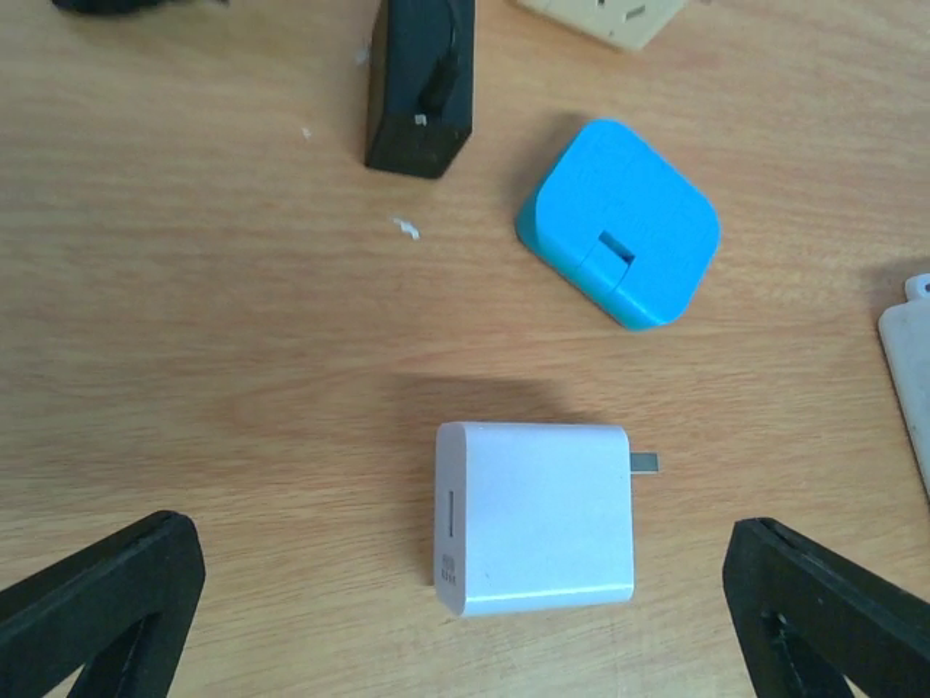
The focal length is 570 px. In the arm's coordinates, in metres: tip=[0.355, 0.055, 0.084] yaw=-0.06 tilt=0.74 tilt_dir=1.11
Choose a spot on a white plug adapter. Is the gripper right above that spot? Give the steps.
White plug adapter: at (534, 498)
Where the gripper would land: (377, 514)
Error right in the picture ≈ 0.036 m
Error up in the picture ≈ 0.005 m
Picture right, in the arm's axes = (cos(yaw), sin(yaw)) = (cos(-0.06), sin(-0.06)) = (0.998, -0.060)
Picture up, in the arm's axes = (-sin(yaw), cos(yaw)) = (0.060, 0.998)
Move = error right · picture right + error up · picture up = 0.036 · (0.998, -0.060) + 0.005 · (0.060, 0.998) = (0.036, 0.003) m
New position = tip + move = (0.355, 0.055) + (0.036, 0.003) = (0.391, 0.058) m
Length of the move = √(0.036² + 0.003²) = 0.036 m
Lined up (within 0.02 m)? 0.036 ≥ 0.02, so no
